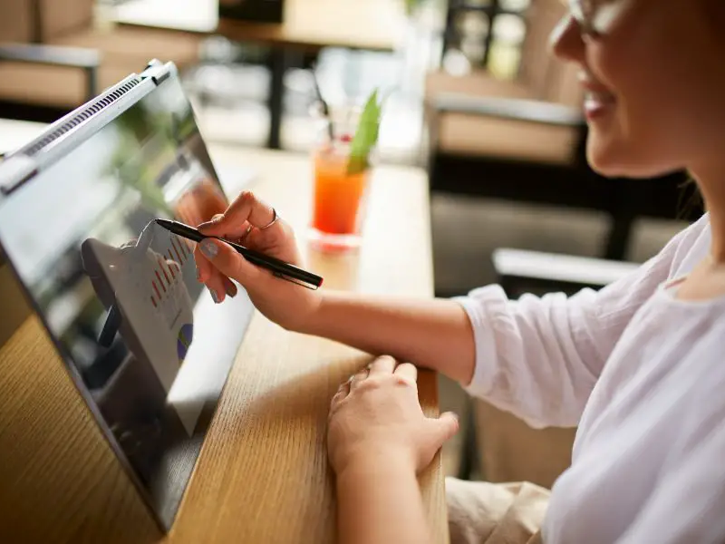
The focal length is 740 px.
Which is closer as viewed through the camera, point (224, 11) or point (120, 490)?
point (120, 490)

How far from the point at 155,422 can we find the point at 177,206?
253 mm

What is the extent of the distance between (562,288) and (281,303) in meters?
0.58

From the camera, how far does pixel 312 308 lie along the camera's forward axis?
816 millimetres

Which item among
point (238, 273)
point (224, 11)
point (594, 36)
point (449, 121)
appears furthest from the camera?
point (224, 11)

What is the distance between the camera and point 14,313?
2.38 ft

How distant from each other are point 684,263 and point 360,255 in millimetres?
492

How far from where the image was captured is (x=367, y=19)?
11.9ft

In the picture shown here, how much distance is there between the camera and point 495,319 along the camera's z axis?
86cm

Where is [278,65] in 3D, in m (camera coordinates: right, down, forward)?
(-0.37, -0.90, 3.21)

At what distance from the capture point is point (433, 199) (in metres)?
2.81

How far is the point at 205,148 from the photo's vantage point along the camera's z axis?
2.98 feet

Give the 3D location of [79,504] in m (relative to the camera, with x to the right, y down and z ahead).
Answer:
(-0.23, 0.19, 0.59)

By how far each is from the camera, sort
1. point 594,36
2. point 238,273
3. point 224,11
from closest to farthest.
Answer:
1. point 594,36
2. point 238,273
3. point 224,11

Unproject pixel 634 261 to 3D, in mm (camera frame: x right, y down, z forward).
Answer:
(1045, -40, 2857)

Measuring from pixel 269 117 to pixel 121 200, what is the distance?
9.25 ft

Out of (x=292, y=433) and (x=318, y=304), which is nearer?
(x=292, y=433)

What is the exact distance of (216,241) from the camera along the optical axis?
74 centimetres

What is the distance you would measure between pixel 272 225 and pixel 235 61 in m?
3.52

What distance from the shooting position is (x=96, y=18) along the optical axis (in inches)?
142

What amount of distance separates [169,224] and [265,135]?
3.14 m

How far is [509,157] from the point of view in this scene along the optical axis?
2422 millimetres
